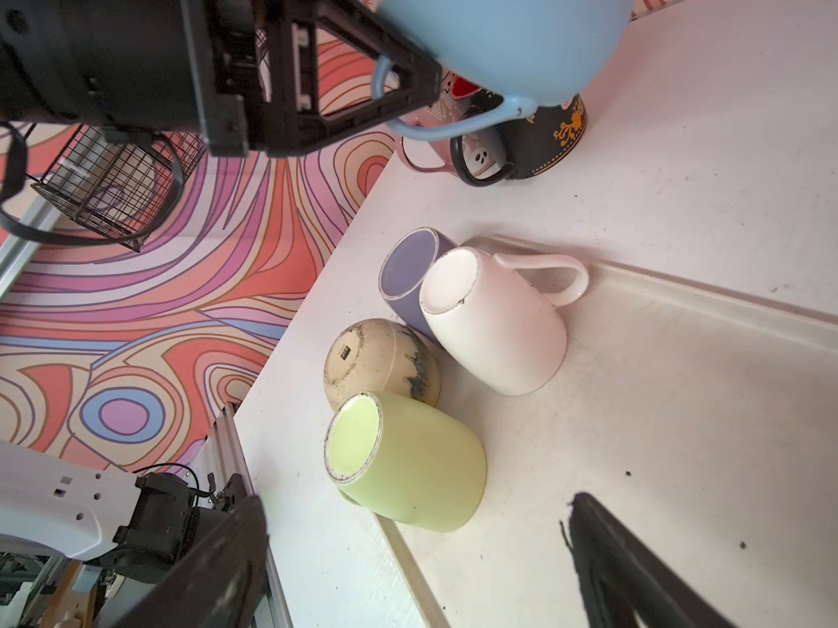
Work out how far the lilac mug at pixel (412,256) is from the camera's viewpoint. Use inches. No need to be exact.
Around 13 in.
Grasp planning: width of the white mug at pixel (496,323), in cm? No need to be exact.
Around 12 cm.
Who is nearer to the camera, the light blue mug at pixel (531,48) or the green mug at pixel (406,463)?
The light blue mug.
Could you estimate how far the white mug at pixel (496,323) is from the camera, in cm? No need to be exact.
Around 23 cm.
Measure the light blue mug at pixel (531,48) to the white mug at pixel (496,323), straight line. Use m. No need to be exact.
Around 0.14 m.
